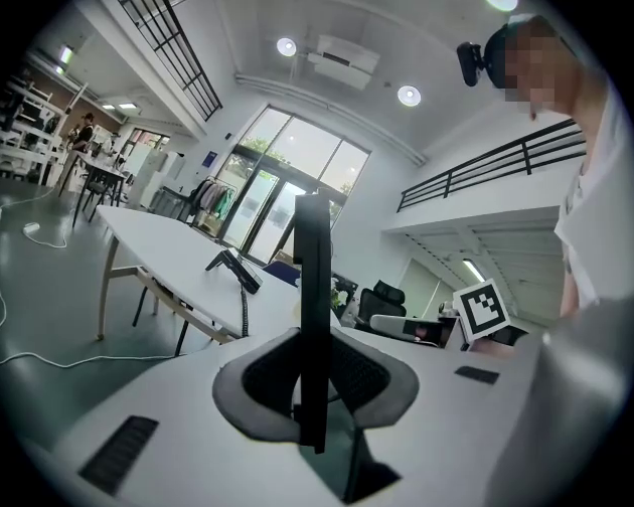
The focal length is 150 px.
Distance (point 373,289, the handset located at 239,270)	126 cm
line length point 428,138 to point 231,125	532 cm
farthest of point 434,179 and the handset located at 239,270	point 434,179
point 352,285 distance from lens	298 cm
